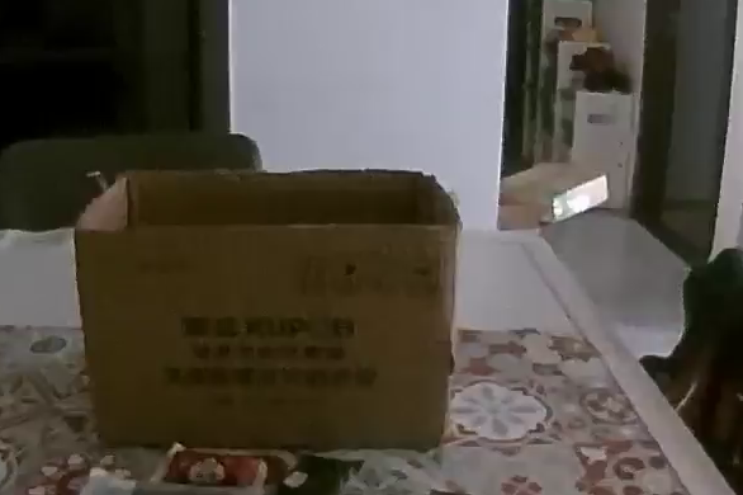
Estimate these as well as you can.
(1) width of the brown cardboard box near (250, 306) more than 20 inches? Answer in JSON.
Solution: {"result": false}
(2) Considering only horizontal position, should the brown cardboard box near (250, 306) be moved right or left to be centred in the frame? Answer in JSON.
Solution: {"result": "right"}
